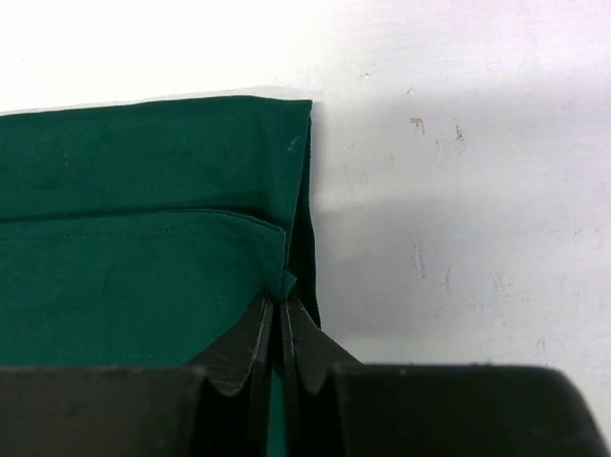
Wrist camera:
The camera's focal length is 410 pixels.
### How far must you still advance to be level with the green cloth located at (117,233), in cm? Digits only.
2.7

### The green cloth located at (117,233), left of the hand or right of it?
left

